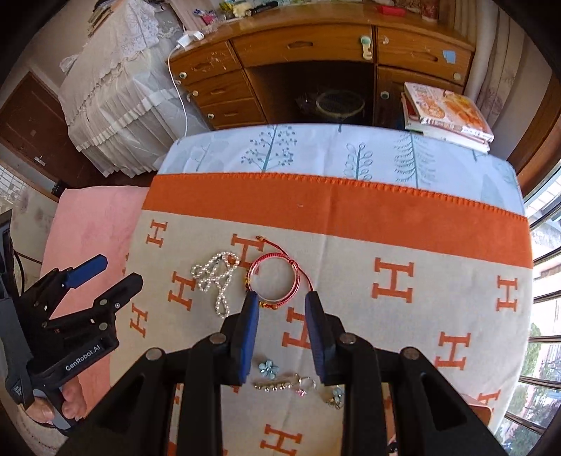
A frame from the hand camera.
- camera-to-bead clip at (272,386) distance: 19.8 cm
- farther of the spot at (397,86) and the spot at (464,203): The spot at (397,86)
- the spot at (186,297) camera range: 26.1 cm
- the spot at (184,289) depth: 26.5 cm
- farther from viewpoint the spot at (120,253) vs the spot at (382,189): The spot at (120,253)
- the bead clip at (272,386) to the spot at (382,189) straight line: 26.1 cm
